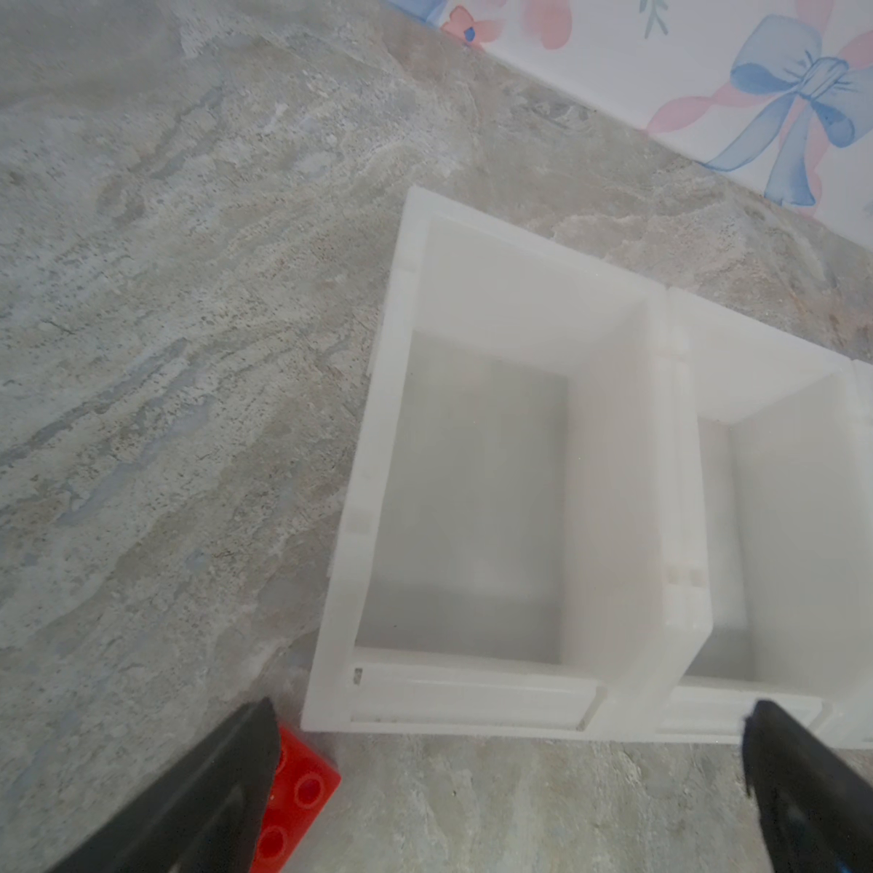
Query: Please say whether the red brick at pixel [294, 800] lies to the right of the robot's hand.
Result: No.
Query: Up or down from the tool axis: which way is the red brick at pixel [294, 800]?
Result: Down.
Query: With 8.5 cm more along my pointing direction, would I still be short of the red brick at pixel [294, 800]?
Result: No.
